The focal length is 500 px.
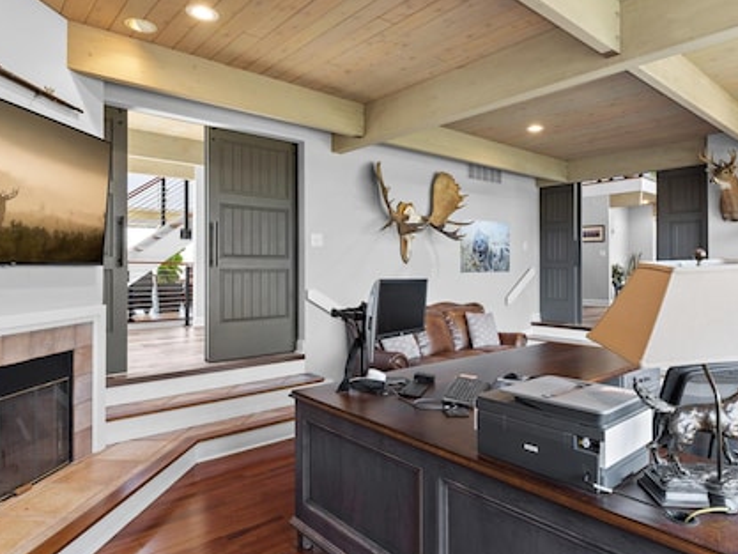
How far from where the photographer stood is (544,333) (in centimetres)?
667

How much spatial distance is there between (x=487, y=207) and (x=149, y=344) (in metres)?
4.30

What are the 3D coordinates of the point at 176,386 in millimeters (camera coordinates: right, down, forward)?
(-1421, 823, 3871)

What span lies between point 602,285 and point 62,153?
11.8 m

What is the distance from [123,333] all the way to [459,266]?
3.63 meters

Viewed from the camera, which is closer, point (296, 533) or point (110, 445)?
point (296, 533)

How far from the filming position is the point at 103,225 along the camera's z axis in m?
3.15

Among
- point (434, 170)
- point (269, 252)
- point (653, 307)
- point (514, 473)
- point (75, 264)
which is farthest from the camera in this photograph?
point (434, 170)

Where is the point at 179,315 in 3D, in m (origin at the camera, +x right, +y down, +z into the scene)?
(-3.08, 0.65, 8.54)

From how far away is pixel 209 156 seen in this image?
4305 millimetres

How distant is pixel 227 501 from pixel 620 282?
1047cm

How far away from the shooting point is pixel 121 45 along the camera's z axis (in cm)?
320

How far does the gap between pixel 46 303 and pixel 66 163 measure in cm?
77

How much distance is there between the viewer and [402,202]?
5311 mm

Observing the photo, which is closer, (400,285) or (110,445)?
(400,285)

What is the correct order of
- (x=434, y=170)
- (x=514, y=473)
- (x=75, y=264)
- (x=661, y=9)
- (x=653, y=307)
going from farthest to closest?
(x=434, y=170), (x=75, y=264), (x=661, y=9), (x=514, y=473), (x=653, y=307)

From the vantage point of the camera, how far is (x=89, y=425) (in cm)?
317

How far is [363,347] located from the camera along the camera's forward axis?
246cm

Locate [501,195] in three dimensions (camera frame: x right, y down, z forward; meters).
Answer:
(1.79, -1.08, 6.49)

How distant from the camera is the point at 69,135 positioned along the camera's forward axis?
2846 millimetres

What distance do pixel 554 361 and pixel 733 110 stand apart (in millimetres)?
2822

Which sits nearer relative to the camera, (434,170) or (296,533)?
(296,533)

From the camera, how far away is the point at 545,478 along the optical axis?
1361 millimetres
